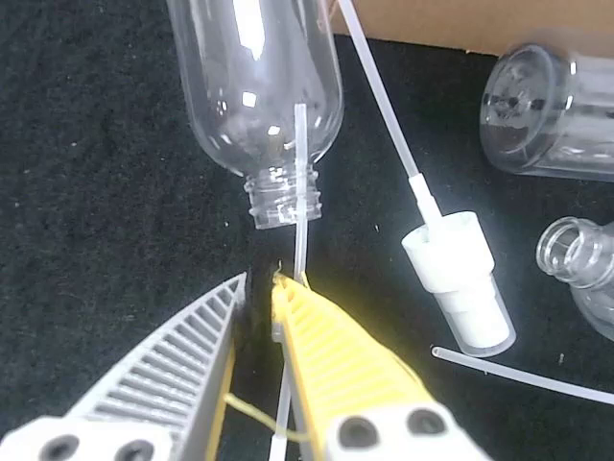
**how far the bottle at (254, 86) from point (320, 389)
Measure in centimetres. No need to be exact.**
7 centimetres

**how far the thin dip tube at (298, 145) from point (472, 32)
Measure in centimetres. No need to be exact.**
8 centimetres

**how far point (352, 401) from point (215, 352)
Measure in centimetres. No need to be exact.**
3 centimetres

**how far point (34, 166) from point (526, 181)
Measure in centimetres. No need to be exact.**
17 centimetres

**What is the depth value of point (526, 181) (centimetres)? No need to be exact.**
16 centimetres

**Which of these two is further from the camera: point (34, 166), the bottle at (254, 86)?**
Point (34, 166)

